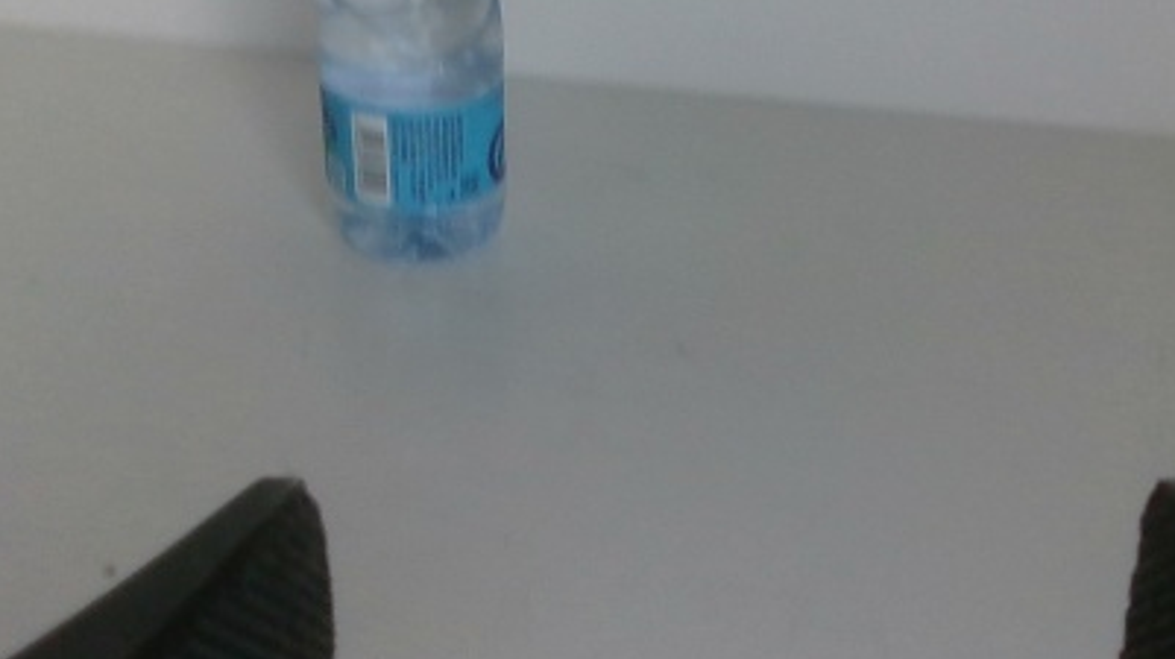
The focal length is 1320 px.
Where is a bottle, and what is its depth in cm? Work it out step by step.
Position in the image: (411, 51)
Opposite edges: (321, 9), (496, 2)
Size in pixels = sqrt((496 - 321)^2 + (9 - 2)^2) = 175 px
Physical size ≈ 5.9 cm
Distance from the camera = focal length * physical size / size in pixels = 1320 * 5.9 / 175 = 44.5 cm
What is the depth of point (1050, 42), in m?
0.607
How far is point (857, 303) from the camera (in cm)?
48.3
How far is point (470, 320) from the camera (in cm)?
45.6
